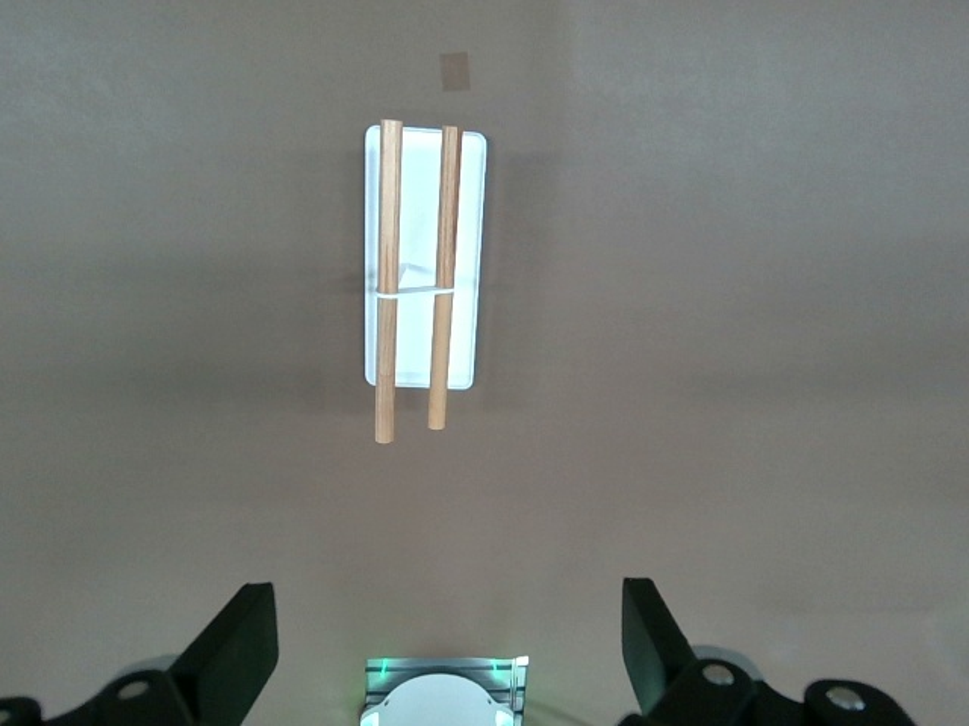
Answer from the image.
jaw tip to the rack located at 420,273 distance: 41 centimetres
